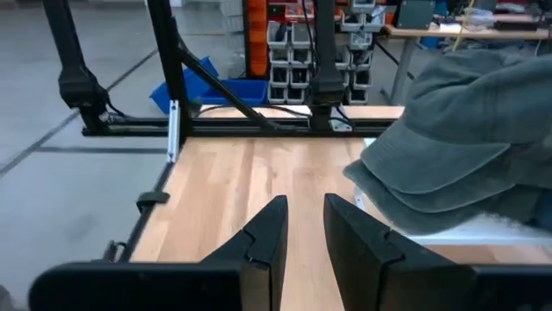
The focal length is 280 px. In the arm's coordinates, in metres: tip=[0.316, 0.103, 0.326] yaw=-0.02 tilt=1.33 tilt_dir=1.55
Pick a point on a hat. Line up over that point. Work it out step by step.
Hat: pixel (467, 137)
Spot straight below the gripper: below the picture
Gap right in the picture ≈ 0.197 m
Gap up in the picture ≈ 0.183 m
Picture right, in the arm's axes = (cos(yaw), sin(yaw)) = (cos(-0.02), sin(-0.02)) = (1.000, -0.020)
Picture up, in the arm's axes = (-sin(yaw), cos(yaw)) = (0.020, 1.000)
Move = gap right × picture right + gap up × picture up = 0.197 × (1.000, -0.020) + 0.183 × (0.020, 1.000) = (0.201, 0.179) m
Target = tip + move = (0.316, 0.103) + (0.201, 0.179) = (0.517, 0.282) m
Distance to move = √(0.201² + 0.179²) = 0.269 m
Lined up to begin with (within 0.02 m)? 0.269 ≥ 0.02, so no
